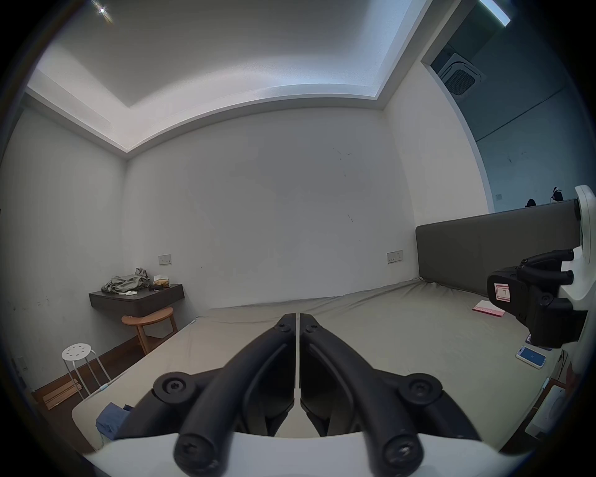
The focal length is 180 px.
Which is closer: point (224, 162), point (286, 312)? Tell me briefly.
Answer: From the camera's viewpoint, the closer of point (224, 162) and point (286, 312) is point (286, 312).
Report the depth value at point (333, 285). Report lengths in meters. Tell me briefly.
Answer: From the lens, point (333, 285) is about 1.45 meters away.
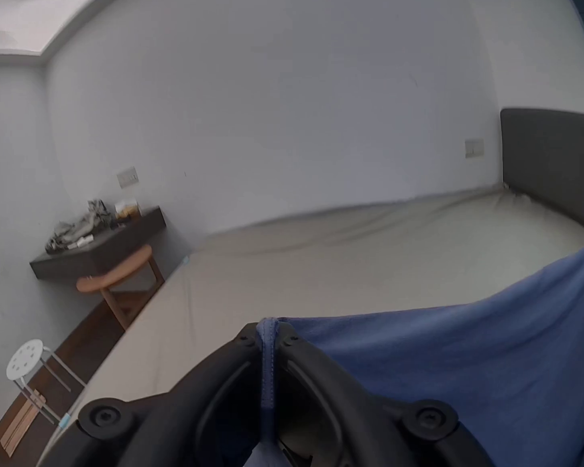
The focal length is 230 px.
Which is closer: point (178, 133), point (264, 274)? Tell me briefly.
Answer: From the camera's viewpoint, the closer of point (178, 133) and point (264, 274) is point (264, 274).
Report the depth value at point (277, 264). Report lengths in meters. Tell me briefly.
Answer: From the lens, point (277, 264) is about 0.87 meters away.
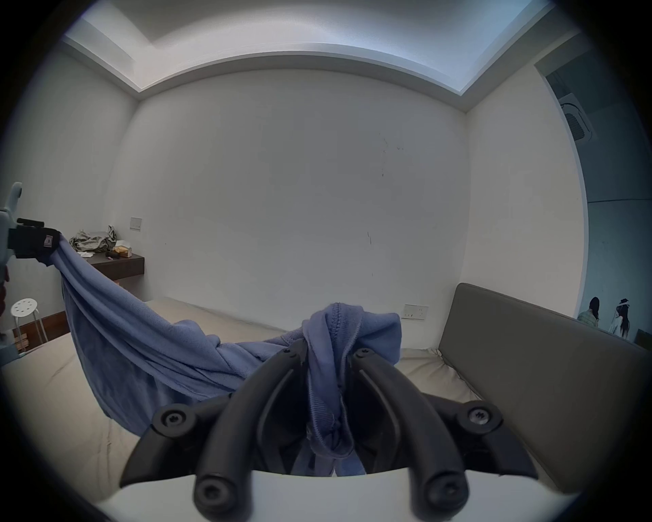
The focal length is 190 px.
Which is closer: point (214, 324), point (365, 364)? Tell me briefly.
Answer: From the camera's viewpoint, the closer of point (214, 324) and point (365, 364) is point (365, 364).
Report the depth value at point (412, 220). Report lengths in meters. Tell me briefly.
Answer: From the lens, point (412, 220) is about 1.07 meters away.
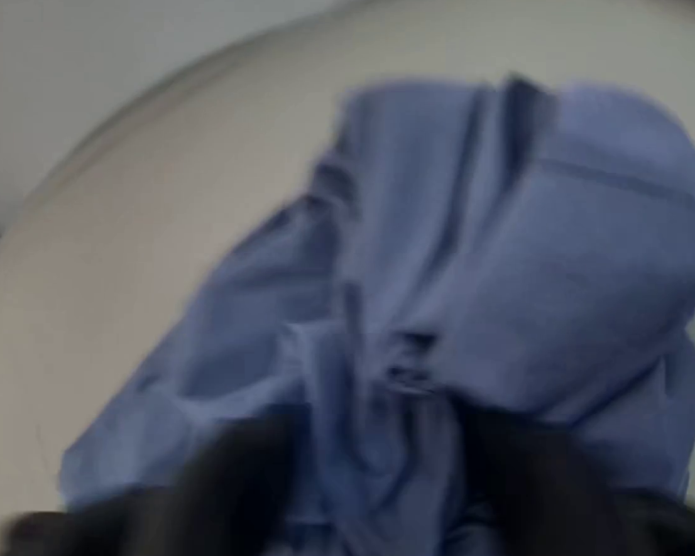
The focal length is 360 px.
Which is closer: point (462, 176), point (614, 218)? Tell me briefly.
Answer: From the camera's viewpoint, the closer of point (462, 176) and point (614, 218) is point (614, 218).
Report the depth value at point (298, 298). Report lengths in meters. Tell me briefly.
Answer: From the lens, point (298, 298) is about 0.16 meters away.
